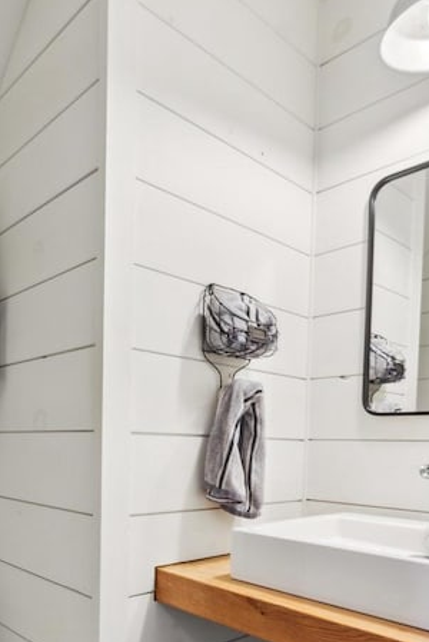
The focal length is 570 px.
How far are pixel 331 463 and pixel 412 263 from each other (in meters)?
0.57

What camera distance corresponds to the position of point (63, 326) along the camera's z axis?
131 centimetres

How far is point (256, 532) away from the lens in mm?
1127

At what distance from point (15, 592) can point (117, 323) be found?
0.78 meters

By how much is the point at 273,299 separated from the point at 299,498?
0.58 metres

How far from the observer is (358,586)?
964mm

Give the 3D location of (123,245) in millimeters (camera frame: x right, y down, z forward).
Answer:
(-191, -141, 1257)

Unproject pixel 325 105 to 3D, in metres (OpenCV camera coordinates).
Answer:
(0.31, -0.58, 1.89)

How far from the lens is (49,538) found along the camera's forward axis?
126 centimetres

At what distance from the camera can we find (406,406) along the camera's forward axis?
151 cm

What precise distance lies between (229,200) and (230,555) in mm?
866

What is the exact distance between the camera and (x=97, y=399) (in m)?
1.17

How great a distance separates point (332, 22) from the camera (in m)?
1.93

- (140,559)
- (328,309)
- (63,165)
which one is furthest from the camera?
(328,309)

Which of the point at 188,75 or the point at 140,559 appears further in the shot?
the point at 188,75

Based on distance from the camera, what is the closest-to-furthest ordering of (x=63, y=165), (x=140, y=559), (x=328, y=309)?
1. (x=140, y=559)
2. (x=63, y=165)
3. (x=328, y=309)

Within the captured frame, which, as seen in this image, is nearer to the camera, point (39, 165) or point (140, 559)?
point (140, 559)

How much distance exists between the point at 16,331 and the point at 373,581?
1055 mm

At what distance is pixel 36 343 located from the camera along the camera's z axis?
1403 millimetres

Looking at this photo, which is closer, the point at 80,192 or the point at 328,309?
the point at 80,192

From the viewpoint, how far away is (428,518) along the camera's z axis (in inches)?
55.2

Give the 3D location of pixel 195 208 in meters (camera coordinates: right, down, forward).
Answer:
(-0.05, -0.24, 1.44)

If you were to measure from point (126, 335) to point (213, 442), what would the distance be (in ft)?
1.07
